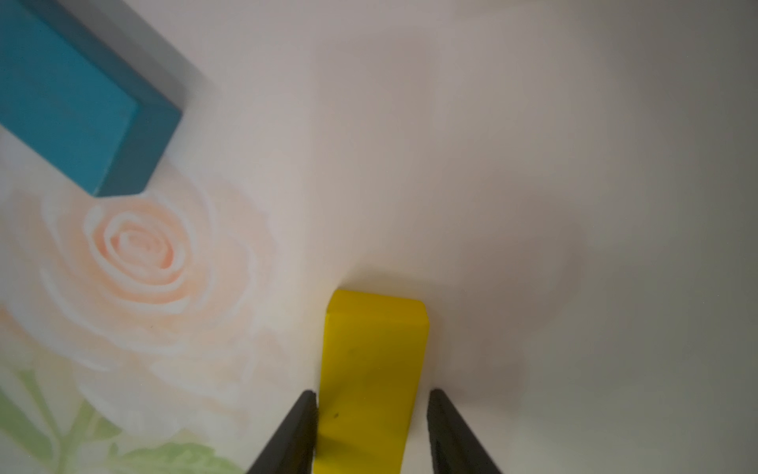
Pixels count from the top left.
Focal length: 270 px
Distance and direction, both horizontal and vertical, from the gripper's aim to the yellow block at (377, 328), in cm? I'd say 0.1 cm to the right and 3.3 cm up.
